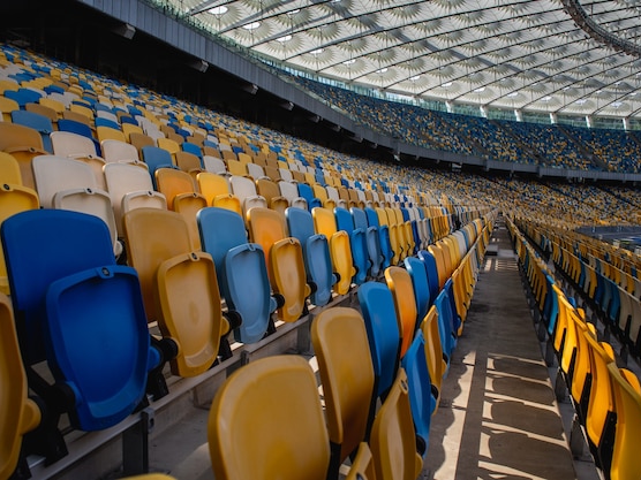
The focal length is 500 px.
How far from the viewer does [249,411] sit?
3.35 feet

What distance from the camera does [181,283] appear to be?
2.06m

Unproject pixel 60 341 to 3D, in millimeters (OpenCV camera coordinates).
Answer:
(-743, 290, 1449)

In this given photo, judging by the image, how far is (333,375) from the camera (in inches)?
56.0

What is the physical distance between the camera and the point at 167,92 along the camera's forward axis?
18.8 meters

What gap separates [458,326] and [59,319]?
2.70m

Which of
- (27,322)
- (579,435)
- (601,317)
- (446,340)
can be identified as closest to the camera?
(27,322)

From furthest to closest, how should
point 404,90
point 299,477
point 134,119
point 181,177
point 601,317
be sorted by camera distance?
point 404,90, point 134,119, point 601,317, point 181,177, point 299,477

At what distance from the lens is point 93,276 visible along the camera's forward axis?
1624 millimetres

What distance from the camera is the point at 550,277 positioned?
368 cm

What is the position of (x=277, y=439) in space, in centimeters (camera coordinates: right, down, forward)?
(-10, 44, 111)

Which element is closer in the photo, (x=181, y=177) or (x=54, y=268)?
(x=54, y=268)

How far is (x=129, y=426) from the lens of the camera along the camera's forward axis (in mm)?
1696

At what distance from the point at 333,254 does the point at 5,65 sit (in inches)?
315

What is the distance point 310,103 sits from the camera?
23.7 meters

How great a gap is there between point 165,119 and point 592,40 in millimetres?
28353

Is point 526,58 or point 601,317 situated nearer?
point 601,317

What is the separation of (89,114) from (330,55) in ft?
91.3

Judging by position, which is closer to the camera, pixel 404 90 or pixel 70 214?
pixel 70 214

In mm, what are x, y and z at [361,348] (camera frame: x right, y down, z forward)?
(143, 378, 1739)

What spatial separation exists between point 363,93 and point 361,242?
36.1m

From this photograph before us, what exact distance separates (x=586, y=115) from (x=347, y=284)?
52206mm

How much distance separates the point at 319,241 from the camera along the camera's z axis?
3409mm
